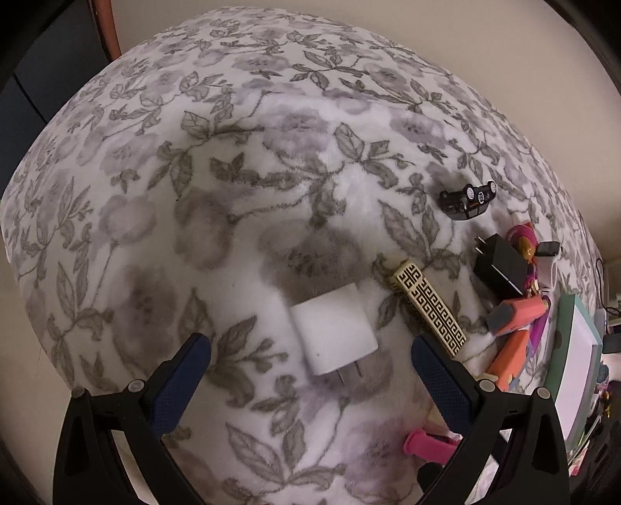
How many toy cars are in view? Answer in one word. One
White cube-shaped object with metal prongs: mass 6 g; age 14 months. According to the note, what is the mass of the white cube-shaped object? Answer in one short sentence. Its mass is 6 g.
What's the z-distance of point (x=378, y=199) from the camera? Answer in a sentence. It's about 0.178 m away.
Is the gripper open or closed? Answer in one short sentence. The gripper is open.
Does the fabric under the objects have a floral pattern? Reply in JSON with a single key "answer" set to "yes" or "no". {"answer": "yes"}
